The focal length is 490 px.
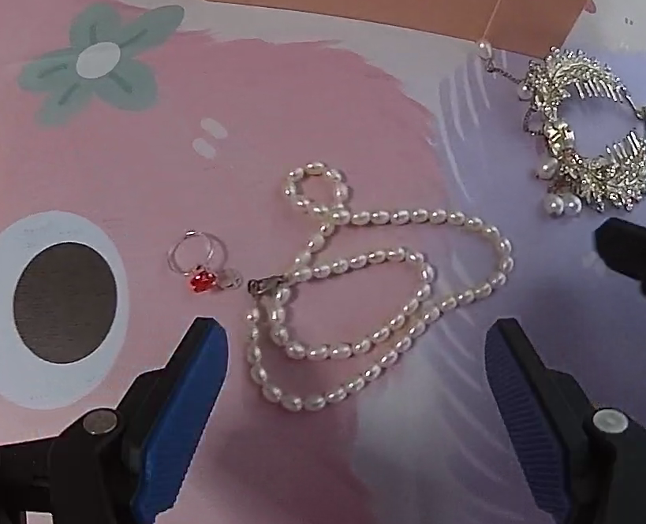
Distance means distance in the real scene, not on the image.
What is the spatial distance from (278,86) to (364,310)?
0.304 feet

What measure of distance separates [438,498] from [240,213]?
112 mm

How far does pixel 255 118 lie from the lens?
174 mm

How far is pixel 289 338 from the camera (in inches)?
5.82

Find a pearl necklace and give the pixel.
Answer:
[371, 280]

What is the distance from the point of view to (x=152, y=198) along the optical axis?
0.531ft

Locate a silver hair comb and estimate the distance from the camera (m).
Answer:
(592,139), 0.177 m

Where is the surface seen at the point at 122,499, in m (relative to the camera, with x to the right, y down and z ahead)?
(-0.033, 0.039, 0.067)

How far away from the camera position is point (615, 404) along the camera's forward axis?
142mm

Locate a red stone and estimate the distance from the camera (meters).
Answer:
(203, 283), 0.146 meters

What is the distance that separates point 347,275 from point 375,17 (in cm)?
11.6

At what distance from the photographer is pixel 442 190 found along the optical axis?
167 mm

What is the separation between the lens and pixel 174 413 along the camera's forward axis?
8.7 centimetres

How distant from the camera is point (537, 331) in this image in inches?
5.94

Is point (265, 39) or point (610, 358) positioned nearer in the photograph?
point (610, 358)

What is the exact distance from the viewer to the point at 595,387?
0.144 m

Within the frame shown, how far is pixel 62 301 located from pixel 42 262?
0.018 metres

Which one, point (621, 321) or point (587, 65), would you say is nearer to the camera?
point (621, 321)

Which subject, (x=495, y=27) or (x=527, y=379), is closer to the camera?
(x=527, y=379)

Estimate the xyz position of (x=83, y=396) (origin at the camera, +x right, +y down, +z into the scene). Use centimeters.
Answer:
(-7.7, 4.5, 13.9)
